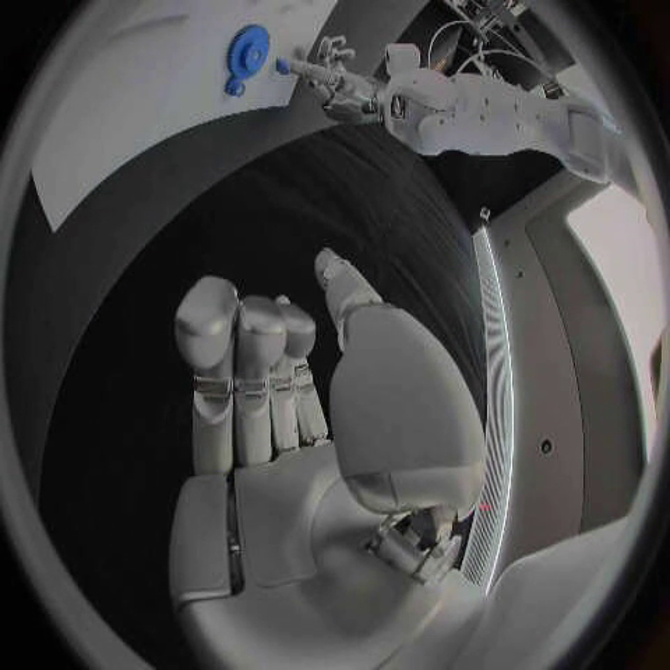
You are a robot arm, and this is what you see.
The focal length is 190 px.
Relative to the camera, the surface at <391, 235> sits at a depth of 102.1 cm.
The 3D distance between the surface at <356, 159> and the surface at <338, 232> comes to 64.5 cm.
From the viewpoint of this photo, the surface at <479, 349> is 142.8 cm away.
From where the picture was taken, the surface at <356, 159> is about 105.8 cm away.
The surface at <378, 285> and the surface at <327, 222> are 32.8 cm apart.
